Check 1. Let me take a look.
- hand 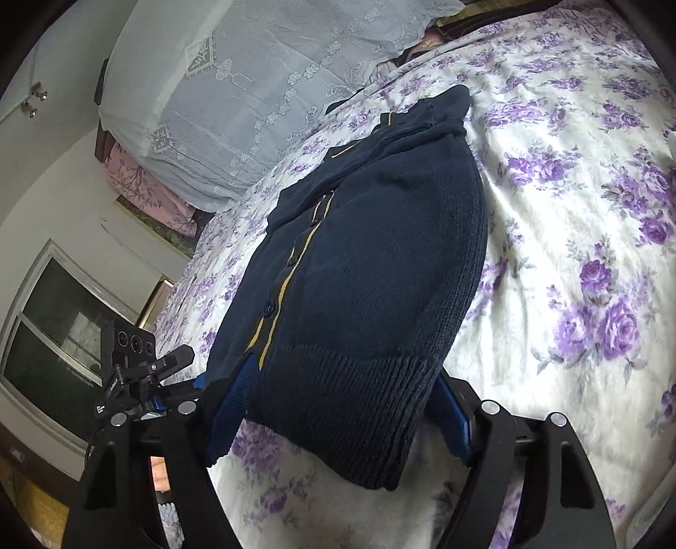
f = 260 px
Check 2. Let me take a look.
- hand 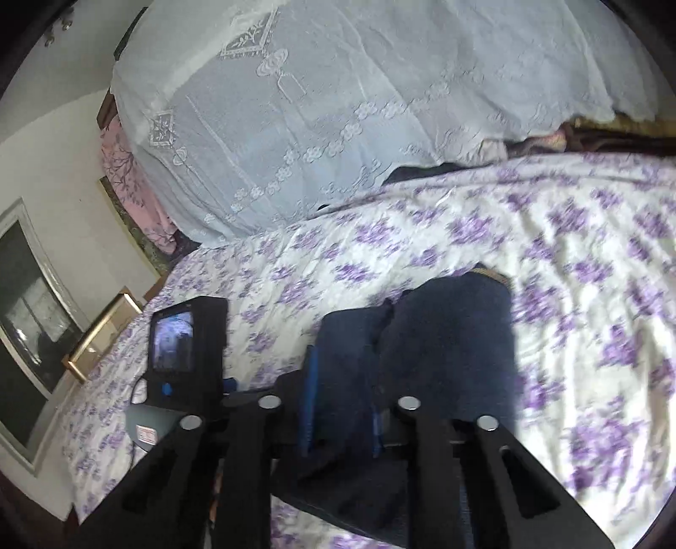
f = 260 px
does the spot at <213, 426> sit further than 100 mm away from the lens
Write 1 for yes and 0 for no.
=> 0
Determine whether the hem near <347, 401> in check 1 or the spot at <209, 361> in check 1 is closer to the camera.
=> The hem near <347, 401> in check 1 is nearer the lens.
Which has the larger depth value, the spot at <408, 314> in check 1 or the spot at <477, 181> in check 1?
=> The spot at <477, 181> in check 1 is further.
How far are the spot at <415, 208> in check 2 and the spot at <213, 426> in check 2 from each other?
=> The distance is about 438 mm.
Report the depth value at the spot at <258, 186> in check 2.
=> Looks like 690 mm.
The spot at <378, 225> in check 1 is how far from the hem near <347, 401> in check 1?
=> It's about 127 mm.
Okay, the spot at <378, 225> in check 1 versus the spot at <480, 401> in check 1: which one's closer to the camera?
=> Going with the spot at <480, 401> in check 1.
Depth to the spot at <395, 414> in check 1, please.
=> It's 95 mm away.
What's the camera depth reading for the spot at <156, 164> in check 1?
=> About 926 mm.
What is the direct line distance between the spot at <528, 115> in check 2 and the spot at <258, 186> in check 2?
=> I'd say 708 mm.
